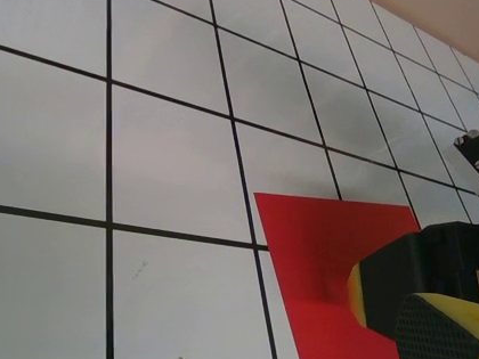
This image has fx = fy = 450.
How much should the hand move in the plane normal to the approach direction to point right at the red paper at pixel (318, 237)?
right: 10.1 centimetres, down: 12.7 centimetres
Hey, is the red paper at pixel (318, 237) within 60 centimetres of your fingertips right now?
yes
